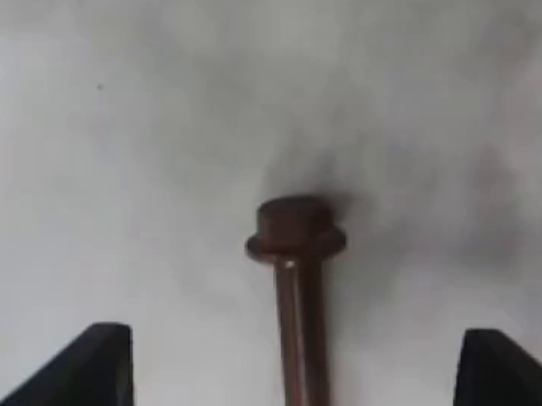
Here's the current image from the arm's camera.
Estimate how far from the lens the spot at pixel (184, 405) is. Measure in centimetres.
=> Its depth is about 17.6 cm.
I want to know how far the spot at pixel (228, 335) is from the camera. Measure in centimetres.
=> Roughly 17.0 cm.
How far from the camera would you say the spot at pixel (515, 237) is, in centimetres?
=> Estimated at 15.2 cm.
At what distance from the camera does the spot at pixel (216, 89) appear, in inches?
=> Its depth is about 6.2 in.
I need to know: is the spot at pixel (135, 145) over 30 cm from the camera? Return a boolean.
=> False
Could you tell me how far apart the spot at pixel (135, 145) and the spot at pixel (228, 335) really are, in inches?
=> About 1.9 in.
